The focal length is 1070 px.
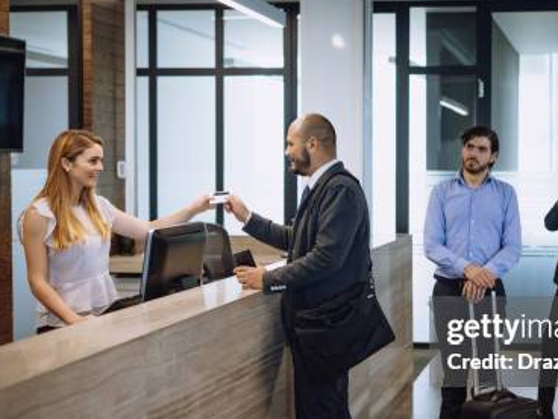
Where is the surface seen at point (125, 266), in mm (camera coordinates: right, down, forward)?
(-997, 370, 7041)

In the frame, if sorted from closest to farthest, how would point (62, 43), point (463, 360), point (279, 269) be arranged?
1. point (279, 269)
2. point (463, 360)
3. point (62, 43)

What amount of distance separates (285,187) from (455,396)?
12.9 ft

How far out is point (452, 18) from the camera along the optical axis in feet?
27.7

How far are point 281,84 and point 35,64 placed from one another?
184cm

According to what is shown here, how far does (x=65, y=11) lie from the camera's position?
801 cm

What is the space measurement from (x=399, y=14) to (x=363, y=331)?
5290 mm

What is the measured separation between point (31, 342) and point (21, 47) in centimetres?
420

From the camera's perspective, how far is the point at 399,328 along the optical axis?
265 inches

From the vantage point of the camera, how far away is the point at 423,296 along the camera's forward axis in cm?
855

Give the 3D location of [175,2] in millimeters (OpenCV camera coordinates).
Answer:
(-796, -1592, 8377)

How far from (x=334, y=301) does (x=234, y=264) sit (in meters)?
1.60

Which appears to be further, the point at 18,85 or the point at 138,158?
the point at 138,158

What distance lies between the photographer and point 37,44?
26.5 feet

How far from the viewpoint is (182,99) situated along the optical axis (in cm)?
850

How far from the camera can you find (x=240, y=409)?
131 inches

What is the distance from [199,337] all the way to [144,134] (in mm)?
5698

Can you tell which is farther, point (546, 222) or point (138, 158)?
point (138, 158)

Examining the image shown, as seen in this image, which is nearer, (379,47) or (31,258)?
(31,258)

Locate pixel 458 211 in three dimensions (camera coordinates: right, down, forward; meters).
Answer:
(0.81, 0.01, 4.81)

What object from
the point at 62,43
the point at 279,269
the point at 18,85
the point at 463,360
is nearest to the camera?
the point at 279,269

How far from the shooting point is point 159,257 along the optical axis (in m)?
3.64

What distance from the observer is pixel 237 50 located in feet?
27.7
